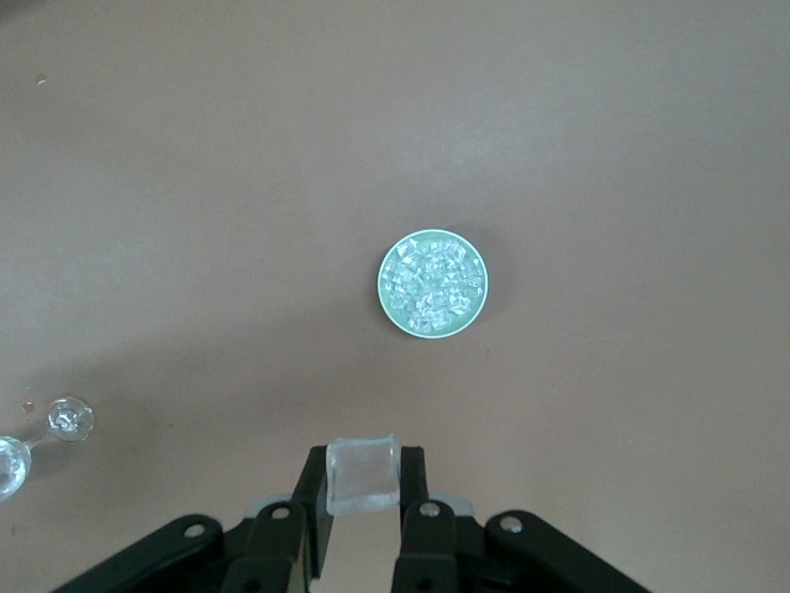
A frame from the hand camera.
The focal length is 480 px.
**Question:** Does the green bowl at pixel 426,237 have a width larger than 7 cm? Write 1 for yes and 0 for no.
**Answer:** 1

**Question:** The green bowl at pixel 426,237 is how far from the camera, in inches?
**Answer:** 23.3 in

